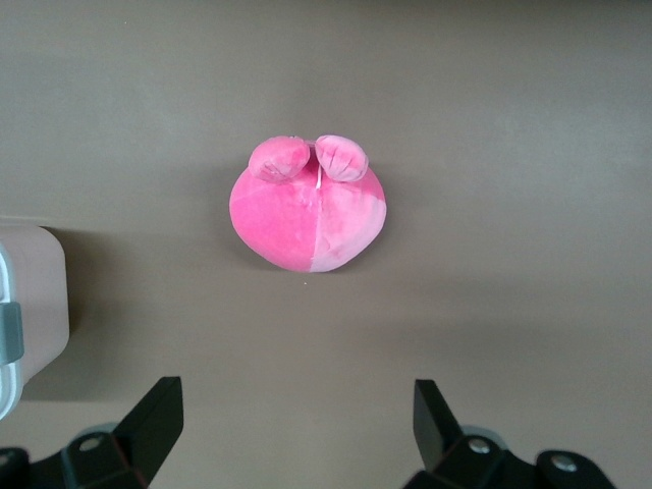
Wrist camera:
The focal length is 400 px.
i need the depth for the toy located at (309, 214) 407 millimeters.
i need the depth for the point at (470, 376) 594 millimeters.
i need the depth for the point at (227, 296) 566 millimeters.
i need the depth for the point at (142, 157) 532 millimeters.
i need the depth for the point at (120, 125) 525 millimeters.
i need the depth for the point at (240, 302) 567 millimeters.
